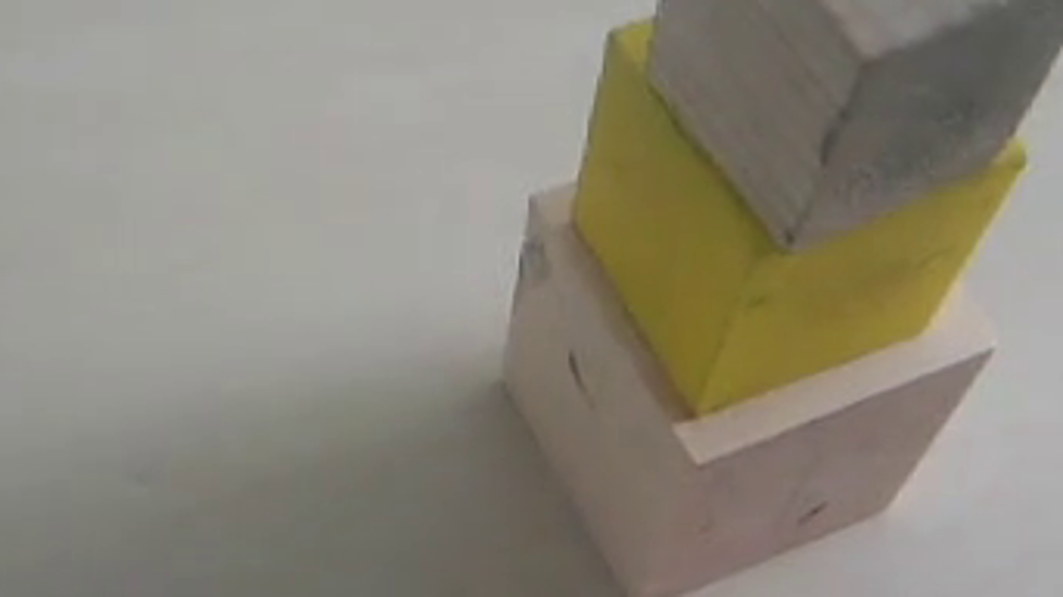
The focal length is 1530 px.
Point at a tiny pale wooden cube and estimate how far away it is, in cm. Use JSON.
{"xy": [685, 495], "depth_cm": 33.9}
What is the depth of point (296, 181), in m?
0.462
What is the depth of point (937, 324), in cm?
34.5
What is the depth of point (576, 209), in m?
0.349
